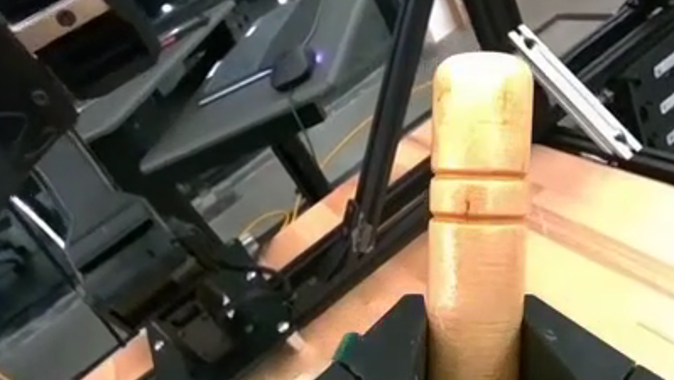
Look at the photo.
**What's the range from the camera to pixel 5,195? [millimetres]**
I'd estimate 173 millimetres.

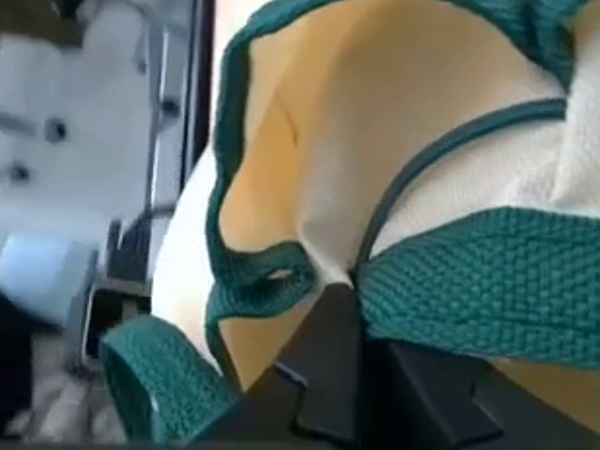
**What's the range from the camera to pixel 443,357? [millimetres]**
I'd estimate 77 millimetres.

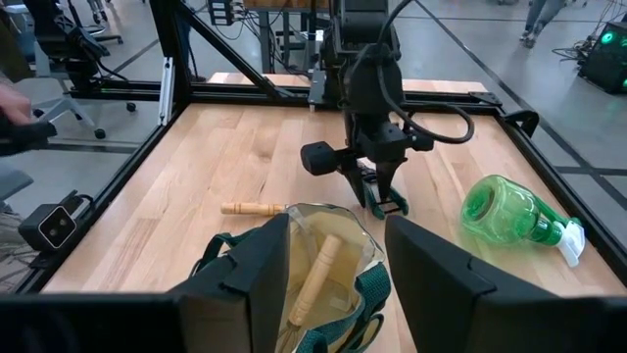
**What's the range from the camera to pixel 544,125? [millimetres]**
I'd estimate 2385 millimetres.

